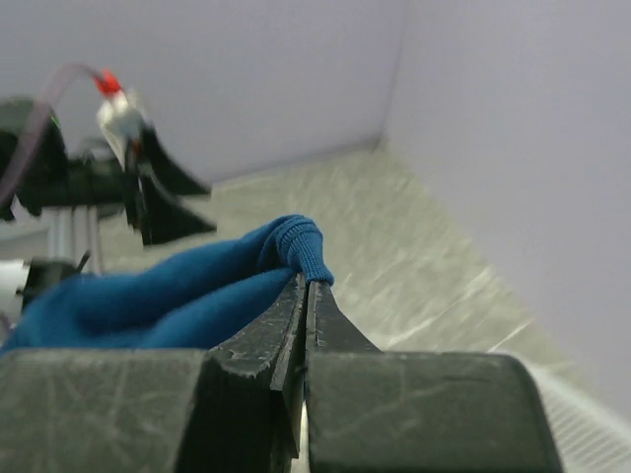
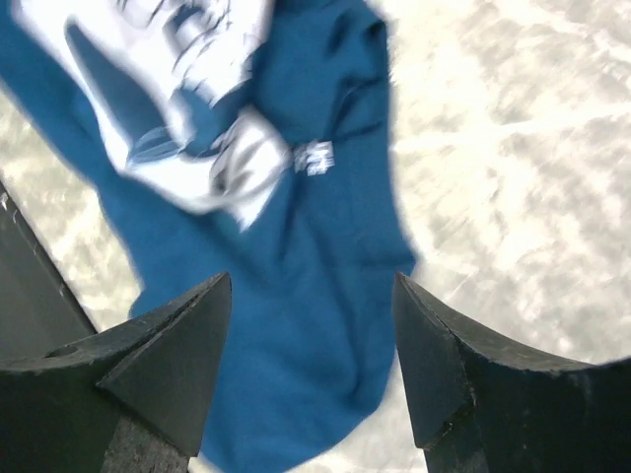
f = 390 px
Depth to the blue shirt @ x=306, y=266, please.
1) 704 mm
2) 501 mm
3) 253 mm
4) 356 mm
3)
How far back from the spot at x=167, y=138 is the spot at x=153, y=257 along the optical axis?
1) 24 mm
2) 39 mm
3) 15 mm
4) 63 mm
2)
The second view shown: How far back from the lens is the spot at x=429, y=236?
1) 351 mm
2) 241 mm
2)
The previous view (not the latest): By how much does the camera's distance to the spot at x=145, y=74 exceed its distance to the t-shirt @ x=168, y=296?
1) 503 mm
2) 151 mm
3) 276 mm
1)
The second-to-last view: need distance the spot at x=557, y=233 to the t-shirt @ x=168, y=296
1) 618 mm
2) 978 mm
1)
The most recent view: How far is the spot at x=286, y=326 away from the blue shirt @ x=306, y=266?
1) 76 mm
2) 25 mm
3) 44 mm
3)
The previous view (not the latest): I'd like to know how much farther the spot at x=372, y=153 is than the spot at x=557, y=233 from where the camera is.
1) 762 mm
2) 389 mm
2)
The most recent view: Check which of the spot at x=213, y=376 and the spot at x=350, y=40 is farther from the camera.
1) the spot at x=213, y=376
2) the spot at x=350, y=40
2)
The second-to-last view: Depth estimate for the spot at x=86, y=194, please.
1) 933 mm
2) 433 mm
2)
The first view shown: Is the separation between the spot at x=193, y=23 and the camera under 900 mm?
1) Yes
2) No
1)
